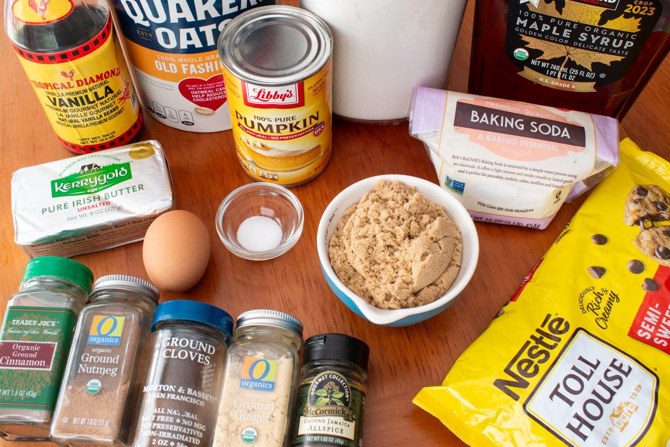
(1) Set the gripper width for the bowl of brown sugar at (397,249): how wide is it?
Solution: Around 0.110 m
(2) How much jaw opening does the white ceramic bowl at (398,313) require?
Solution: Around 0.110 m
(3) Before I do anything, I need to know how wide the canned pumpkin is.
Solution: Around 0.073 m
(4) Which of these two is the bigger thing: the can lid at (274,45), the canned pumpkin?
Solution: The canned pumpkin
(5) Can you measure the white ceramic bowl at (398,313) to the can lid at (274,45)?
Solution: Around 0.206 m
